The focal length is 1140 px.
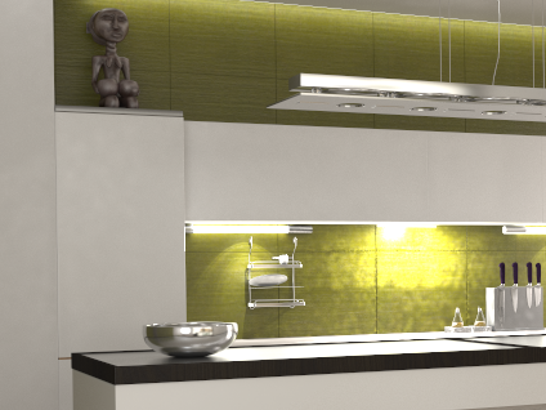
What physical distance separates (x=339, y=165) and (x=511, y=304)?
1.25 meters

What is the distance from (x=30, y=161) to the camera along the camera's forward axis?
4636 millimetres

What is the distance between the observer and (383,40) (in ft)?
18.9

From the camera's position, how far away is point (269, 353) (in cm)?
382

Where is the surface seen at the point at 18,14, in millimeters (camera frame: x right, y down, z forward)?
(-1006, -749, 4658)

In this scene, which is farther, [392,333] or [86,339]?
[392,333]

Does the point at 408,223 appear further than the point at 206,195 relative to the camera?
Yes

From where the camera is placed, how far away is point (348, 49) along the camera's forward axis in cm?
568

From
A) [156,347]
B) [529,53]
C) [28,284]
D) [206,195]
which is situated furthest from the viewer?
[529,53]

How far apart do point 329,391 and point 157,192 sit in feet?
5.05

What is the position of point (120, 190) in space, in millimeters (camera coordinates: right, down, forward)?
(-626, -58, 4760)

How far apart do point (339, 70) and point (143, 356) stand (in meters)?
2.32

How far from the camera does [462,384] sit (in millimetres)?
3750

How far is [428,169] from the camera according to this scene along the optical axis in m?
5.42

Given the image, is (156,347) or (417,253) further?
(417,253)

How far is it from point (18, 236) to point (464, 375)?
1.90 m

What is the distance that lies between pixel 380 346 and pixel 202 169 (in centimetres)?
133

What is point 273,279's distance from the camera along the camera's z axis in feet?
17.4

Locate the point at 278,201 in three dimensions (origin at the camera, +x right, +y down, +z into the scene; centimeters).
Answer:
(3, -1, 514)

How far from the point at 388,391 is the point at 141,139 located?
1.71 meters

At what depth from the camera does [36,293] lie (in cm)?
461

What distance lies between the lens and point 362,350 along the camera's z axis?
393 centimetres

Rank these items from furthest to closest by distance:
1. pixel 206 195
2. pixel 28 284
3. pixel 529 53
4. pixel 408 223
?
pixel 529 53
pixel 408 223
pixel 206 195
pixel 28 284
